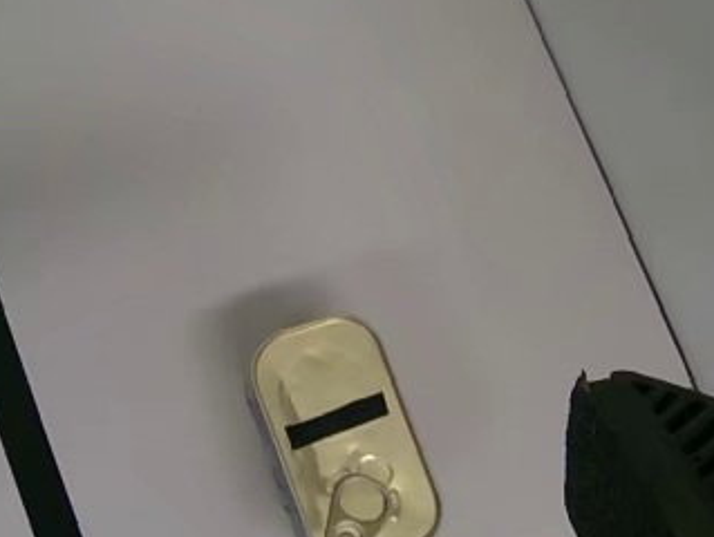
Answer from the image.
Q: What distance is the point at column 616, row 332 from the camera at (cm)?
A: 44.4 cm
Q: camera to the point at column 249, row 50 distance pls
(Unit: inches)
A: 17.4 in
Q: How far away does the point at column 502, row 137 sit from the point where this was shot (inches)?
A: 18.1 in
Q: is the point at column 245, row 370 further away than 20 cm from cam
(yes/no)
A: yes
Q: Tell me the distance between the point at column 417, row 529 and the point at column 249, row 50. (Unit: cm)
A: 24.5 cm
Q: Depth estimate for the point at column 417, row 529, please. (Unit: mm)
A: 345 mm
